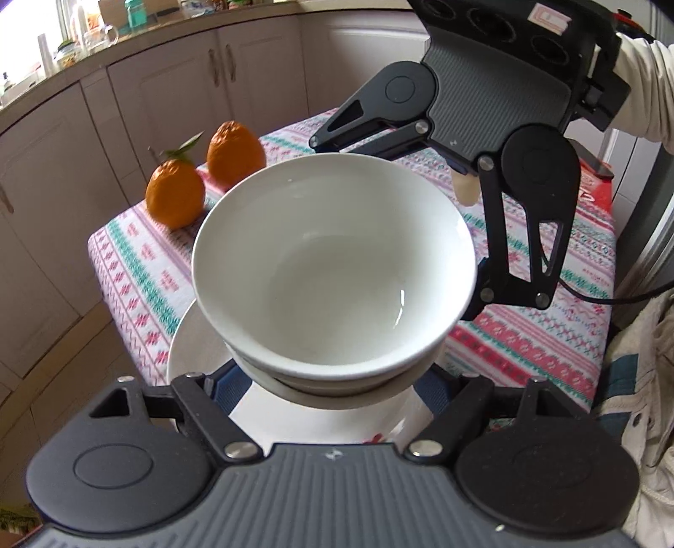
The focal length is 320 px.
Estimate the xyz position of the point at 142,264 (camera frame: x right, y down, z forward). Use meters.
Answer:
(-0.221, -0.022, 0.315)

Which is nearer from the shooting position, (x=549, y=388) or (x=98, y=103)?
(x=549, y=388)

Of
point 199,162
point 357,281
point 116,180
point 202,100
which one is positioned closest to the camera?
point 357,281

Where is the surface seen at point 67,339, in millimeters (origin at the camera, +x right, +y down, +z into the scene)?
(-953, 202, 806)

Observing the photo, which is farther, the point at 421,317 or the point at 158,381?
the point at 158,381

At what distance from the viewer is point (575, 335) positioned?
0.226 meters

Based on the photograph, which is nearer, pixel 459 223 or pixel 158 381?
pixel 459 223

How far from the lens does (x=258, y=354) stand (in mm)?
91

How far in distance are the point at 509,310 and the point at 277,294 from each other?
21.4cm

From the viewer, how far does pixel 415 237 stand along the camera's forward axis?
0.144 meters

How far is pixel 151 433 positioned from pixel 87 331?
1.186 m

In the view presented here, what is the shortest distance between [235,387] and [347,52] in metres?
1.189

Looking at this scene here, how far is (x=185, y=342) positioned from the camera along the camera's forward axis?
0.202m

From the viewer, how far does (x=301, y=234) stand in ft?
0.525

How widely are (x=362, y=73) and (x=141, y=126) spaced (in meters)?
0.770

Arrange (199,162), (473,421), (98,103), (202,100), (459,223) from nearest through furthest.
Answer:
(473,421)
(459,223)
(98,103)
(202,100)
(199,162)

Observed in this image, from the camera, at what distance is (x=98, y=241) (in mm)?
356

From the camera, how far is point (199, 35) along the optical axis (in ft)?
2.265

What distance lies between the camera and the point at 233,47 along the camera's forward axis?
808 mm

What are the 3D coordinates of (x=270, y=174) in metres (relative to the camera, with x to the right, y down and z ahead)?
(-0.031, -0.053, 0.145)

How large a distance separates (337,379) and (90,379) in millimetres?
1145

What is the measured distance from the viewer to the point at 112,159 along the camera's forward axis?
0.716 m

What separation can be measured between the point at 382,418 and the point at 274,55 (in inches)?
48.66
